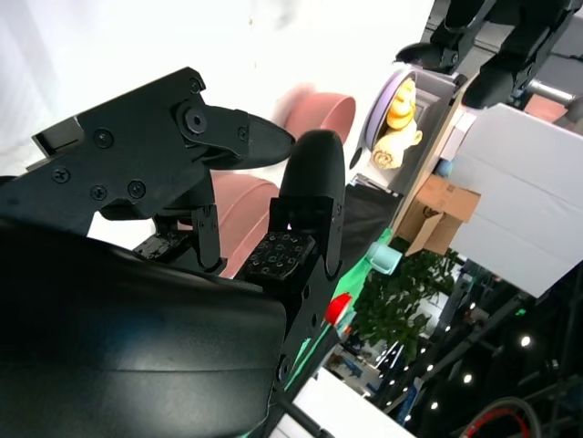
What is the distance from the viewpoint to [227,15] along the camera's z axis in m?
0.28

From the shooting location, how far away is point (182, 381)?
0.07 meters

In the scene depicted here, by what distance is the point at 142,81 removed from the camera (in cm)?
25.1

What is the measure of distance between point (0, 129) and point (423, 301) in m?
4.53

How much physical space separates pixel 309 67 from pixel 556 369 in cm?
510.3

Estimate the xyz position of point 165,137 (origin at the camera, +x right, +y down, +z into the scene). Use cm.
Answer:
(-2.9, -1.9, 8.2)

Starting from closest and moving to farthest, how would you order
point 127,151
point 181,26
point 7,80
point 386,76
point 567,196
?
point 127,151
point 7,80
point 181,26
point 386,76
point 567,196

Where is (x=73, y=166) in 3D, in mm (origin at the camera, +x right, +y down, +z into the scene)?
(-40, -10, 64)

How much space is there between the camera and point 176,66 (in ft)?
0.88

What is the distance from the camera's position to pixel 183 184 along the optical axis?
8.7 centimetres

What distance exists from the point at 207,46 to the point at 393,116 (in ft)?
1.61

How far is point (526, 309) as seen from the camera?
4.77 meters

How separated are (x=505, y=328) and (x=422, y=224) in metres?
4.06

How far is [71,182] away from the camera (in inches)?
2.54

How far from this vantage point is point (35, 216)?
0.06 metres

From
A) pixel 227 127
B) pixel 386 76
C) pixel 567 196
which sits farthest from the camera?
pixel 567 196

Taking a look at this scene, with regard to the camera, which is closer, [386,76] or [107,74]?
[107,74]

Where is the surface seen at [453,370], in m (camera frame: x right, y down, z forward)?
(2.406, 2.256, 5.387)

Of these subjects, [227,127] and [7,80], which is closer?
[227,127]

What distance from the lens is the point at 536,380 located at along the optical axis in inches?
170.39

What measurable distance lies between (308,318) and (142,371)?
0.06 metres

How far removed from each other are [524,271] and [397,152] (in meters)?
2.07

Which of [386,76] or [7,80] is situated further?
[386,76]
